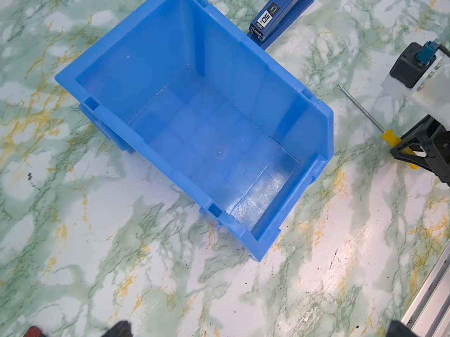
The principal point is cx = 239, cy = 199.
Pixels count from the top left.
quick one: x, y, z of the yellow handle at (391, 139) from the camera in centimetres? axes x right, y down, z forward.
20.1, -6.6, 38.1

